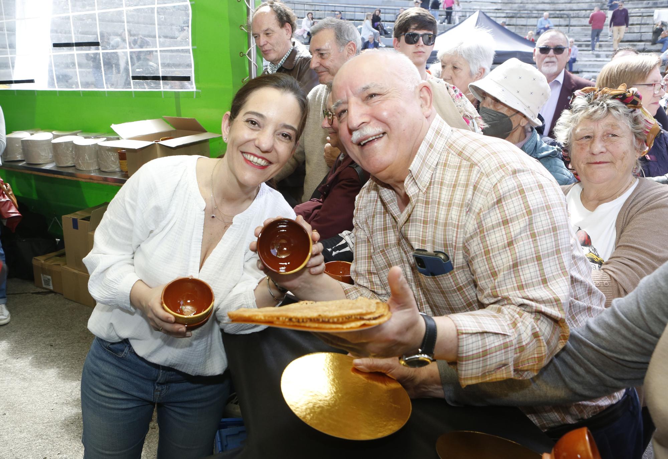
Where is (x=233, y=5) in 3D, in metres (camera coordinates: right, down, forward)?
(-0.80, -1.79, 3.77)

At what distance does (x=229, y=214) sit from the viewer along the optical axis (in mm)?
1620

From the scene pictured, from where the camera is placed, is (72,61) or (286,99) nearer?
(286,99)

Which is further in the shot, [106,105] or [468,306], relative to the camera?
[106,105]

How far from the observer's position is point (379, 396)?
1135mm

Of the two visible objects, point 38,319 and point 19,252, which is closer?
point 38,319

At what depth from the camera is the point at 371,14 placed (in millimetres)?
15023

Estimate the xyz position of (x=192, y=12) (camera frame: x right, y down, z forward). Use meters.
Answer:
(-1.18, -1.80, 3.91)

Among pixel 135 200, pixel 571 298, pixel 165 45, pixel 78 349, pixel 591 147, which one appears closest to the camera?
pixel 571 298

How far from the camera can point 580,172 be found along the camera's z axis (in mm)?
2291

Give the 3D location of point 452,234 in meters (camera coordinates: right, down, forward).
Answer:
(0.29, 0.01, 1.16)

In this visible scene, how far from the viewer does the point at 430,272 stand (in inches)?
48.8

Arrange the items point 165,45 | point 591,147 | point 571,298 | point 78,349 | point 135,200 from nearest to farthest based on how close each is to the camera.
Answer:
point 571,298 → point 135,200 → point 591,147 → point 78,349 → point 165,45

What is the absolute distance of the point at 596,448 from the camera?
71cm

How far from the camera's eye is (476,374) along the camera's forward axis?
1.01 metres

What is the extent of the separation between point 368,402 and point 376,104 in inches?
30.4

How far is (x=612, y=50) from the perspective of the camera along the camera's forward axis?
681 inches

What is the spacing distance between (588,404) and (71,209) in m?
5.42

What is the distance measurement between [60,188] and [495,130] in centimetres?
465

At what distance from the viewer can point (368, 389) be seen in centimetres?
117

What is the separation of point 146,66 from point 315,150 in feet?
7.06

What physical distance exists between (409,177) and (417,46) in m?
2.63

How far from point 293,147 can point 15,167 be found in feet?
13.2
